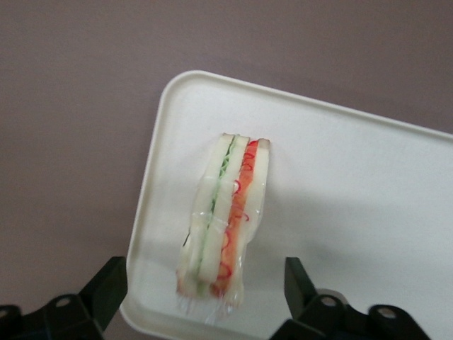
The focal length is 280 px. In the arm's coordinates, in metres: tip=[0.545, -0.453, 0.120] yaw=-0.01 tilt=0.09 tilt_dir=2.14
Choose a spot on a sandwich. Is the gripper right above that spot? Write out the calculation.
Sandwich: pixel (224, 220)
Going straight down, the gripper lands at: (211, 249)
Error right in the image ≈ 0.009 m
Error up in the image ≈ 0.017 m
Image right, in the arm's axes = (cos(yaw), sin(yaw)) = (cos(-0.01), sin(-0.01)) = (1.000, -0.010)
Image up, in the arm's axes = (-sin(yaw), cos(yaw)) = (0.010, 1.000)
Move = error right × image right + error up × image up = 0.009 × (1.000, -0.010) + 0.017 × (0.010, 1.000) = (0.009, 0.017) m
New position = tip + move = (0.545, -0.453) + (0.009, 0.017) = (0.554, -0.436) m
Distance to move = √(0.009² + 0.017²) = 0.019 m
Lined up (within 0.02 m)? 0.019 < 0.02, so yes
